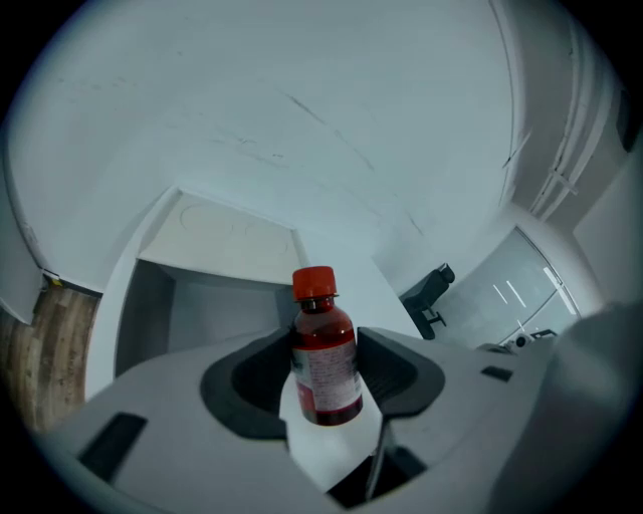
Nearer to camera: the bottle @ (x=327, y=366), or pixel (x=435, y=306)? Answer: The bottle @ (x=327, y=366).
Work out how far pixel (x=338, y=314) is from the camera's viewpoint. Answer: ~7.3cm.
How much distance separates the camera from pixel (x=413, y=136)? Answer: ~34.5cm.
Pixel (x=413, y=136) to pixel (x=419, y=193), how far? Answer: ~25.5cm.
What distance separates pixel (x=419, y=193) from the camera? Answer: ~54.0cm.
